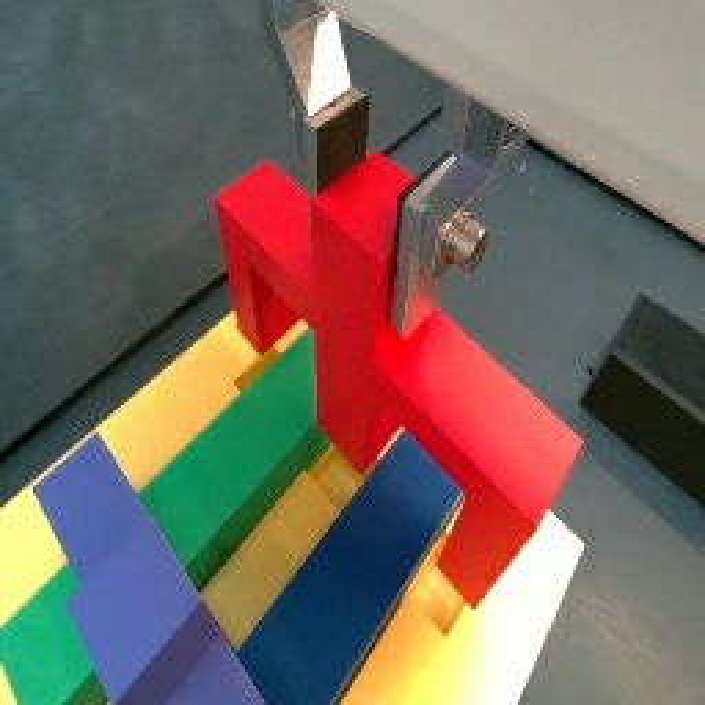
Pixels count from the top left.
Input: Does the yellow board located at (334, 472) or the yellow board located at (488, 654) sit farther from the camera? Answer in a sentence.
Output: Of the yellow board located at (334, 472) and the yellow board located at (488, 654), the one sitting further away is the yellow board located at (334, 472).
